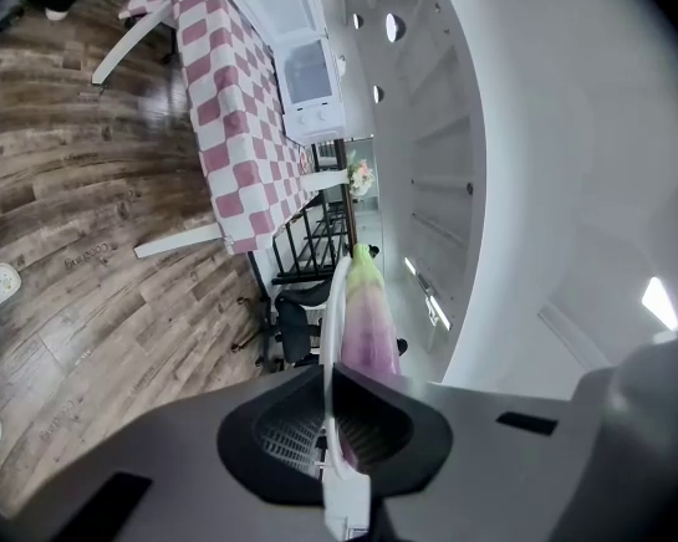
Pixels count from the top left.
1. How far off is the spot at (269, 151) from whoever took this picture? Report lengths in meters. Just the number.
0.51
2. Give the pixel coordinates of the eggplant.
(368, 320)
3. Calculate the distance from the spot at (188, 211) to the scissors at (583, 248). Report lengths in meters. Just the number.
Not in view
